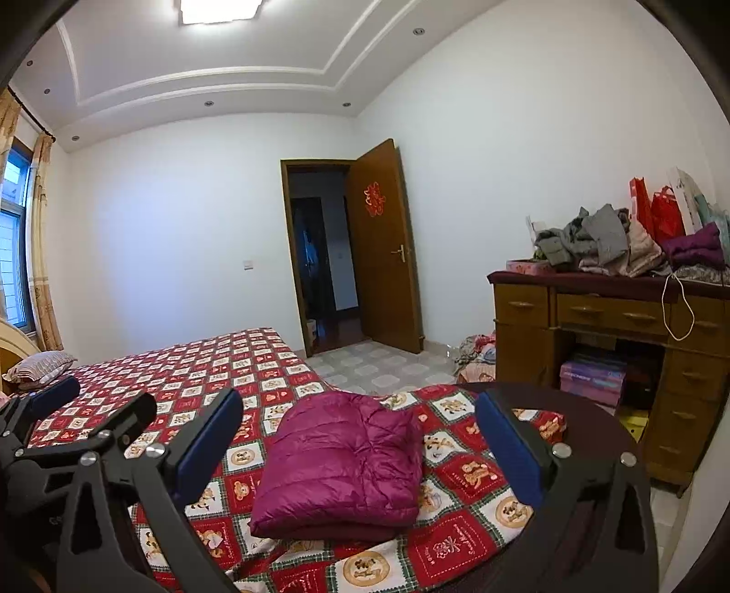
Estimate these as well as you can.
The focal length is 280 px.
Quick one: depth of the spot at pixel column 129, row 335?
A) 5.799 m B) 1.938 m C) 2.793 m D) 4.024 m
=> B
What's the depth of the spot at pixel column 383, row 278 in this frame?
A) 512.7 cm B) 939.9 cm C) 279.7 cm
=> C
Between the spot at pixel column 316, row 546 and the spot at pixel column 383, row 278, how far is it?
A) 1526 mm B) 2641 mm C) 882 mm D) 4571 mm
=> B
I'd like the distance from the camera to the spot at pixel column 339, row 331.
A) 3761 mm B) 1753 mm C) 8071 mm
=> A
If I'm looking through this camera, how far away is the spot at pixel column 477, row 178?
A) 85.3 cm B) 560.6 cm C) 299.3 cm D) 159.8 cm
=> D
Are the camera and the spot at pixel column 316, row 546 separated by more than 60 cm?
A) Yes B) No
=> B
